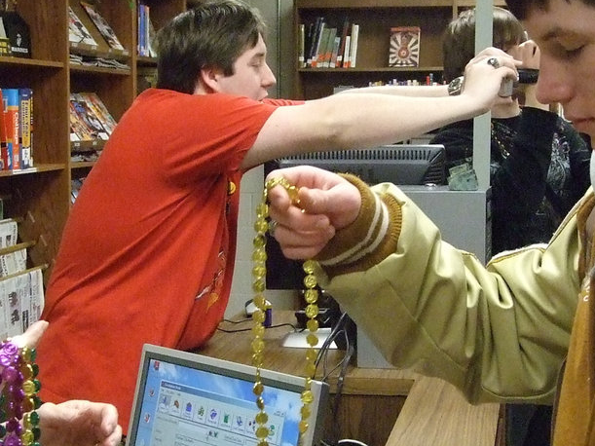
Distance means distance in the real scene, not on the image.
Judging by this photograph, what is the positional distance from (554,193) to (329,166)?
25.6 inches

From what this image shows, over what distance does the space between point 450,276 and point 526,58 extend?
1.74 metres

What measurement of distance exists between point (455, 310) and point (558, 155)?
1.71m

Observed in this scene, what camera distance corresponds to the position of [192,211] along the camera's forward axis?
2.46 m

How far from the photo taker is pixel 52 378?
2.38 m

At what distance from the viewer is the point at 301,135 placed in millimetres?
2457

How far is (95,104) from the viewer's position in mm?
5472

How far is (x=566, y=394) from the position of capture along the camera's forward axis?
1.20m

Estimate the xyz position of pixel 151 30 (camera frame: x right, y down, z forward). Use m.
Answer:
(-0.85, -1.11, 6.13)

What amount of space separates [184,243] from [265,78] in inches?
23.4

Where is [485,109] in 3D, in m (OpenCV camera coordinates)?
(0.40, -0.24, 2.28)

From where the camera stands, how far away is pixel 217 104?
8.05 ft

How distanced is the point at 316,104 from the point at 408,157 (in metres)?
0.38

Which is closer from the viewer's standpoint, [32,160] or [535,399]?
[535,399]

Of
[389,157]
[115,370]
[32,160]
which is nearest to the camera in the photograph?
[115,370]

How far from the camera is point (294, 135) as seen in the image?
96.8 inches

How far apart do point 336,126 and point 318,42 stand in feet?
15.1

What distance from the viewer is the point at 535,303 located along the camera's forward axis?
1385mm

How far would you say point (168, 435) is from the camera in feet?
4.99

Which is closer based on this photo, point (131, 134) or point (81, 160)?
point (131, 134)

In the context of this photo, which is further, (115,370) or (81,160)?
(81,160)

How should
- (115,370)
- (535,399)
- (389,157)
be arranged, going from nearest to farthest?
1. (535,399)
2. (115,370)
3. (389,157)

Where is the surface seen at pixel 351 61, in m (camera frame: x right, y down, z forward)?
(0.35, -1.04, 6.89)
